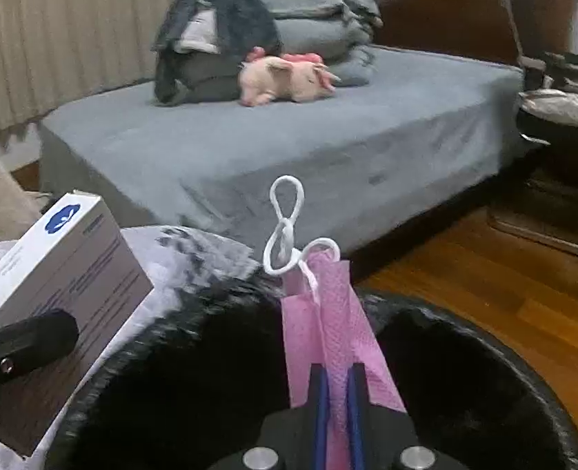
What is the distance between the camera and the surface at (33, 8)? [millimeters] 1929
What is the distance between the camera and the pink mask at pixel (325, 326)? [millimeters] 125
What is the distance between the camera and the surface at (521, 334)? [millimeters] 950
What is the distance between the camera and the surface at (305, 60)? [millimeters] 1247
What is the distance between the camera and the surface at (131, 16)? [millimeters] 2377
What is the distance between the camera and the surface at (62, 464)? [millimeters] 200
